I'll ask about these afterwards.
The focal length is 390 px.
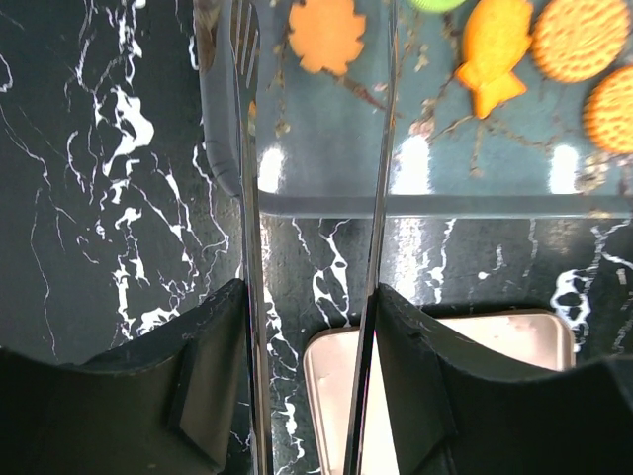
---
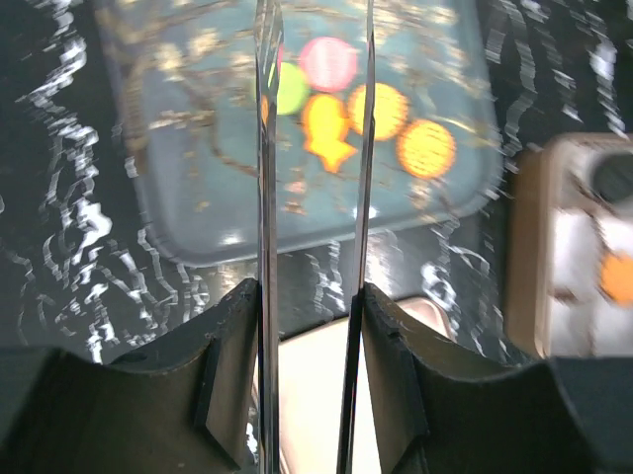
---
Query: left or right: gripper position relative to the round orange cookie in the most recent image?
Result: left
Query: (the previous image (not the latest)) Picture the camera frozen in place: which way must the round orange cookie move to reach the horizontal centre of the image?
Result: left
